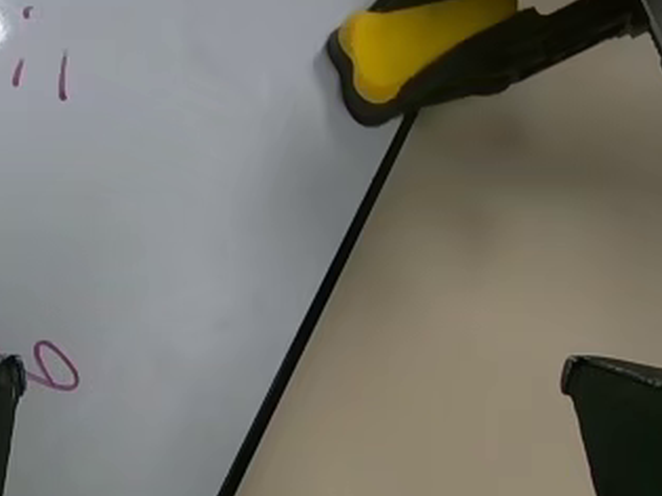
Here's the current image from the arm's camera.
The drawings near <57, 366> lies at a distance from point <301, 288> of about 8.0 cm.
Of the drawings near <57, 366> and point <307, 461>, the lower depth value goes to the drawings near <57, 366>.
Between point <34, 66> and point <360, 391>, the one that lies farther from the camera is point <360, 391>.
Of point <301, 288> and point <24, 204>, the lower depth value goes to point <24, 204>.
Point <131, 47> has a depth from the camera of 22.8 cm.
